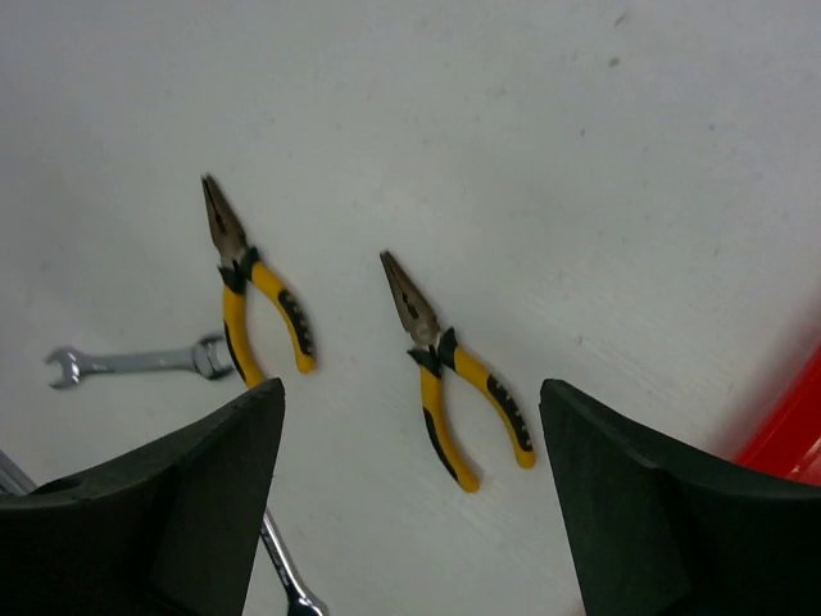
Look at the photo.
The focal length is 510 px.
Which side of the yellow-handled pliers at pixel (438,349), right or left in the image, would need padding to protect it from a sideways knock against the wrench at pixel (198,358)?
left
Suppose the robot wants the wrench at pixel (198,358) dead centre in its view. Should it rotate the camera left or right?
left
